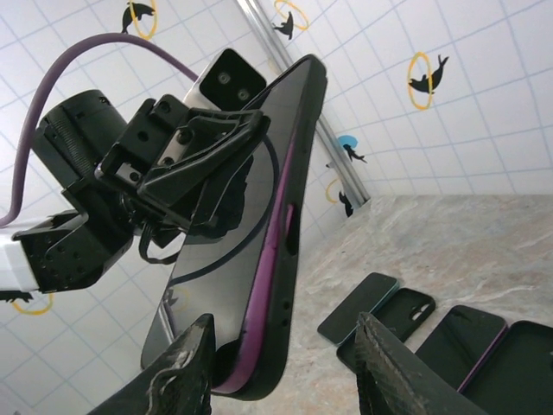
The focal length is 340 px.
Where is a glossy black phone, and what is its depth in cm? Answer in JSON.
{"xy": [458, 346], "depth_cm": 38.4}
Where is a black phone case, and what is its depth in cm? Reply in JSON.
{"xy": [513, 382], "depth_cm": 32.5}
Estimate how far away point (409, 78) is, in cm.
62.3
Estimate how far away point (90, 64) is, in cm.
69.3
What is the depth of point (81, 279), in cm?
28.6
